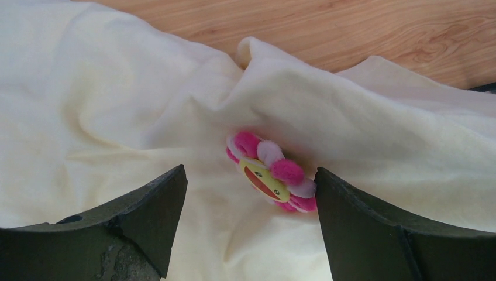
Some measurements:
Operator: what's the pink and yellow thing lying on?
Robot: a cream-colored cloth
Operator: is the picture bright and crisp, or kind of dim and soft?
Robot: kind of dim and soft
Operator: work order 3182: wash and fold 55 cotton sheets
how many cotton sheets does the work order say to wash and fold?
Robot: it says to wash and fold 55 cotton sheets.
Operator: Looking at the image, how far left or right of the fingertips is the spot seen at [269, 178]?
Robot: right: 1.2 cm
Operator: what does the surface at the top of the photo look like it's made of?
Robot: wood
